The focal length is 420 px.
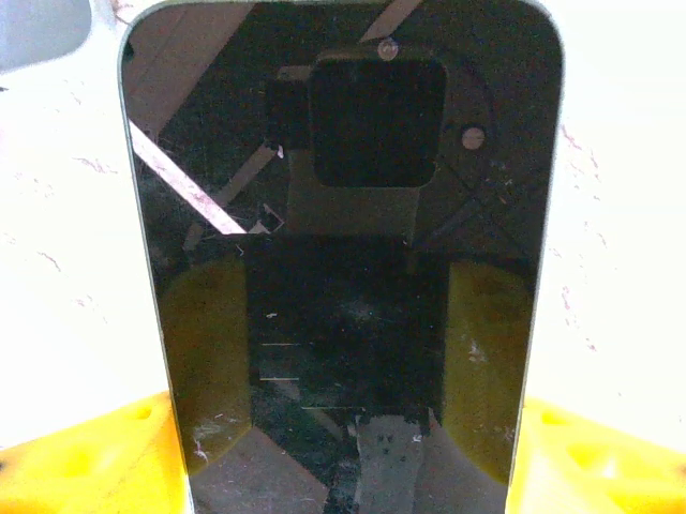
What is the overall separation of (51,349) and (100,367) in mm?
15

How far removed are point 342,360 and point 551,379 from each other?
10.3cm

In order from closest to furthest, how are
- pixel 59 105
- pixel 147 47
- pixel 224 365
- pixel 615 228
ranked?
pixel 147 47 < pixel 224 365 < pixel 59 105 < pixel 615 228

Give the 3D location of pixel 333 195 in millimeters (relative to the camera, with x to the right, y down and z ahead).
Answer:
(-2, -12, 76)

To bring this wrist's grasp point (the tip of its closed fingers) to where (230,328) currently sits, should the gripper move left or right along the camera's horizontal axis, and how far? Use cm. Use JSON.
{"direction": "left", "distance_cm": 2.3}

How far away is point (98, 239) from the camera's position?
12.2 cm

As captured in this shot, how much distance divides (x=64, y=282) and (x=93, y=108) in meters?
0.051

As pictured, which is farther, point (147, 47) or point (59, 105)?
point (59, 105)

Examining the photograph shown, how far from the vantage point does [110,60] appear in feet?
0.370

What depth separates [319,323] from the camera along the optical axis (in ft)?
0.275

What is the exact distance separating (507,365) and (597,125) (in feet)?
0.310

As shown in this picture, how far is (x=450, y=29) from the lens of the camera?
2.54 inches

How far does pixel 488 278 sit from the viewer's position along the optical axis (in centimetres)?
7.7

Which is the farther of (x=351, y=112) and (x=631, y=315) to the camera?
(x=631, y=315)

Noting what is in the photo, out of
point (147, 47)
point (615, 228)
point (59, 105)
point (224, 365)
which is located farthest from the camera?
point (615, 228)

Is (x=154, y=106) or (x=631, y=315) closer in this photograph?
(x=154, y=106)

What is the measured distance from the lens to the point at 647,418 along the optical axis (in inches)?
6.31

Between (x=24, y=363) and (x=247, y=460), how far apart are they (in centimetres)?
8.5

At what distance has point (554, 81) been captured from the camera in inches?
2.64

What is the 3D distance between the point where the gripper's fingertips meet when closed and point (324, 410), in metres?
0.007

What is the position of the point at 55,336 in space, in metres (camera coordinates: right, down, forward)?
(-0.087, 0.023, 0.127)

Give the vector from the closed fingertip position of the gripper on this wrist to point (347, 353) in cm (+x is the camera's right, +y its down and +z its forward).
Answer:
(0.0, -1.7, -0.8)

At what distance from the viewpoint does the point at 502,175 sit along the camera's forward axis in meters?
0.072

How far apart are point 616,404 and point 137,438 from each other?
16.4 centimetres

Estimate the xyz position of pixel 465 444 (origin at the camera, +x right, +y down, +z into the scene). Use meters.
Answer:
(0.026, 0.039, 0.088)

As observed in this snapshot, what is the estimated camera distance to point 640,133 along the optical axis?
0.135 meters

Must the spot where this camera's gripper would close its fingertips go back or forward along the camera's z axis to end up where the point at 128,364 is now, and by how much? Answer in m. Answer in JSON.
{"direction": "forward", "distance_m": 0.038}
